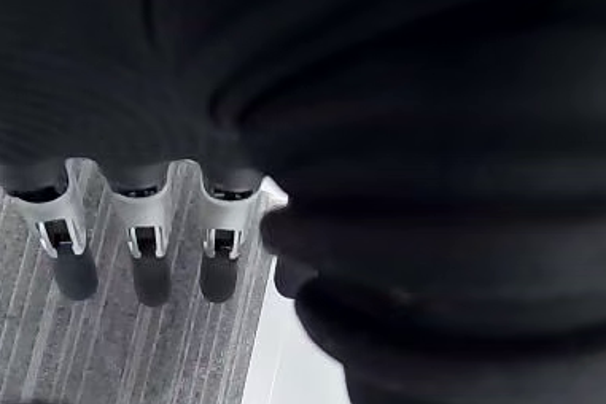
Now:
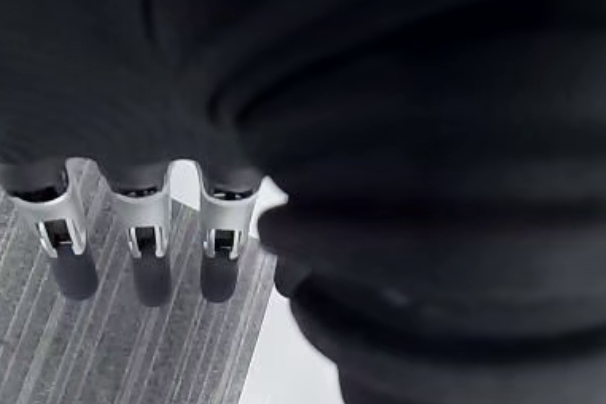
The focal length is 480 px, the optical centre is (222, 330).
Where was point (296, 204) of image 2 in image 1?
on the gripper
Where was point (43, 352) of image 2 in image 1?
[48, 323]
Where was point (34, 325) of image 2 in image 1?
[36, 296]
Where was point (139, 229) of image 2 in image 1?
on the gripper
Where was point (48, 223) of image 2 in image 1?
on the gripper
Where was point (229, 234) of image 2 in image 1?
on the gripper
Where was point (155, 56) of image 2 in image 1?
on the gripper
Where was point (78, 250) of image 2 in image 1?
on the gripper
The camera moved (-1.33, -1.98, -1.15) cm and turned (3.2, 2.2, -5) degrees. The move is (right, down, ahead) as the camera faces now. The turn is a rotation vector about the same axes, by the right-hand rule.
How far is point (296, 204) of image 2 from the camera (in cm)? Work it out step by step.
In image 1: it moves with the camera, so can't triangulate
Depth ≈ 6.0 cm
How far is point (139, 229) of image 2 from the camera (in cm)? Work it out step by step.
In image 1: it moves with the camera, so can't triangulate
Depth ≈ 16.7 cm
